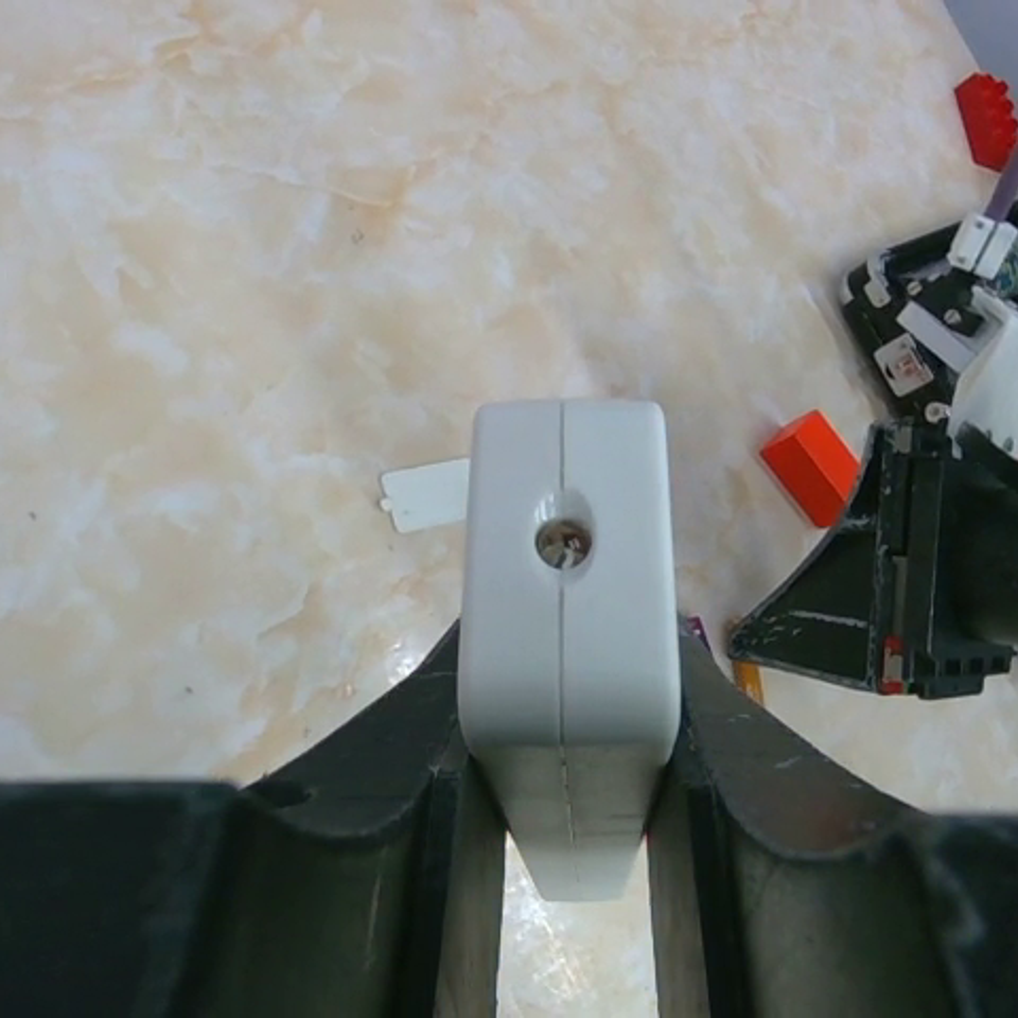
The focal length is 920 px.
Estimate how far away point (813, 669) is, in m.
0.36
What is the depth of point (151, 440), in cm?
31.0
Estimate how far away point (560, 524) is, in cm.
8.9
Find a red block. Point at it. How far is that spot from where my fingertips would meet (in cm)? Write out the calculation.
Where the fingertips would meet: at (574, 628), depth ≈ 14.9 cm
Red block: at (806, 454), depth ≈ 43.6 cm
Forward = object depth - fingertip depth = 43.6 - 14.9 = 28.7 cm
Right of the fingertips ≈ 11.0 cm
Down from the fingertips ≈ -4.5 cm
Straight-line distance = √(forward² + right² + down²) = √(28.7² + 11.0² + (-4.5)²) = 31.1 cm
